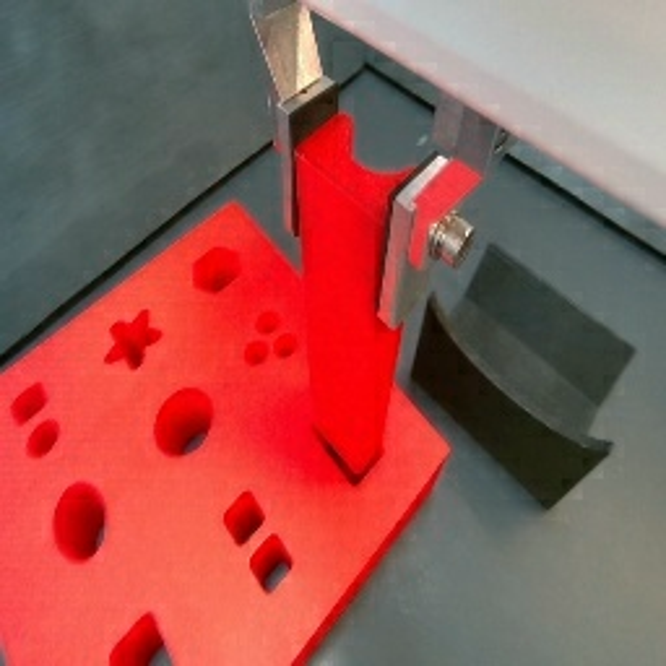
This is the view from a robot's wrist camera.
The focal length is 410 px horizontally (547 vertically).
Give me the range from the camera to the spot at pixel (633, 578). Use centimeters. 25.5 cm.
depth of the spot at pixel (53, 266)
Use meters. 0.343 m.
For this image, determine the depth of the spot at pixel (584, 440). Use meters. 0.226 m.
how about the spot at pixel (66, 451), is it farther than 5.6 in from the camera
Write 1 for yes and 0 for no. 1
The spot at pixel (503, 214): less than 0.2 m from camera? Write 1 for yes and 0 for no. 0
